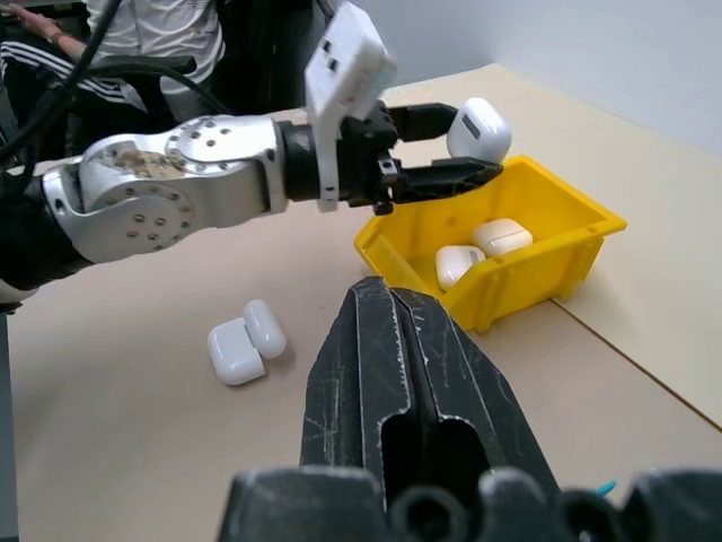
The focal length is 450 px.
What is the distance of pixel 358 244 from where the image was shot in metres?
0.365

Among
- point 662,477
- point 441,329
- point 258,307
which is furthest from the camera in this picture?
point 258,307

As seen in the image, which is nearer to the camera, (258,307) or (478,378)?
(478,378)

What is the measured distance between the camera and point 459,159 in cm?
28.6

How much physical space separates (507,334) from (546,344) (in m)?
0.029

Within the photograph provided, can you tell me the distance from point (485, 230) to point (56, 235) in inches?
12.56

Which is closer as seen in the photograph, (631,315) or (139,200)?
(139,200)

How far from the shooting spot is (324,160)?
0.262 metres

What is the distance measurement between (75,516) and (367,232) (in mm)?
262

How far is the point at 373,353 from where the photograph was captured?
0.067 meters

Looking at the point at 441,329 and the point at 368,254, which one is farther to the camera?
the point at 368,254

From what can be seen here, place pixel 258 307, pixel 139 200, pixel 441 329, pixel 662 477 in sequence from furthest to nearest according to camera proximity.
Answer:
pixel 258 307 > pixel 139 200 > pixel 441 329 > pixel 662 477

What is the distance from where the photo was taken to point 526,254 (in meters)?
0.303

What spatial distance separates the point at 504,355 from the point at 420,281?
8.1cm

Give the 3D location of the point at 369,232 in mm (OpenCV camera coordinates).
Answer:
(11, -31, 361)

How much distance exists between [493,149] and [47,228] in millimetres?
267

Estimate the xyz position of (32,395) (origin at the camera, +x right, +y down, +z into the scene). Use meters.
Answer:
(-0.214, 0.083, 0.292)

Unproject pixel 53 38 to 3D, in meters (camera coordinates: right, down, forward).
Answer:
(-0.709, -0.543, 1.035)

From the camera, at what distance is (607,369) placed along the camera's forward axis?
31.4 cm

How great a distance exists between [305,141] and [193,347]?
16.9cm

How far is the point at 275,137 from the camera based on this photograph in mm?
259

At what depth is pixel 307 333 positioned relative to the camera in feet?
1.095

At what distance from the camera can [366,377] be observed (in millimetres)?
63
